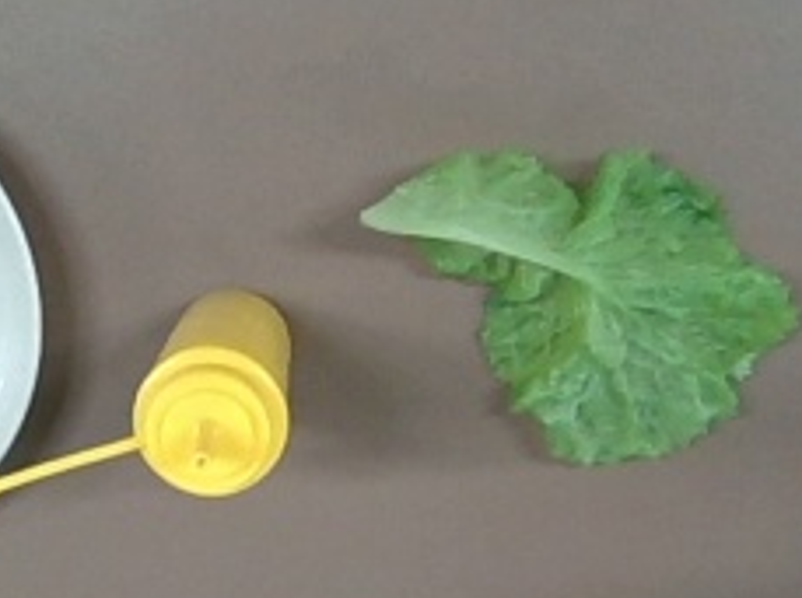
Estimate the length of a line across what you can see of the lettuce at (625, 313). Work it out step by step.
Real size: about 14.0 cm
Edges: (496, 154), (716, 426)
Apparent size = sqrt((716 - 496)^2 + (426 - 154)^2) = 350 px
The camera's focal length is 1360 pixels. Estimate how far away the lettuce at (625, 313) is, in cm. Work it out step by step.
Depth = focal length * real size / apparent size = 1360 * 14.0 / 350 = 54.4 cm
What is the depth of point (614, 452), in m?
0.554
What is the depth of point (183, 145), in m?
0.533
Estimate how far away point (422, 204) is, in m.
0.502
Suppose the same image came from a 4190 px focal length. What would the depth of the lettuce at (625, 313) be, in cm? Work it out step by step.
Depth = focal length * real size / apparent size = 4190 * 14.0 / 350 = 167.6 cm
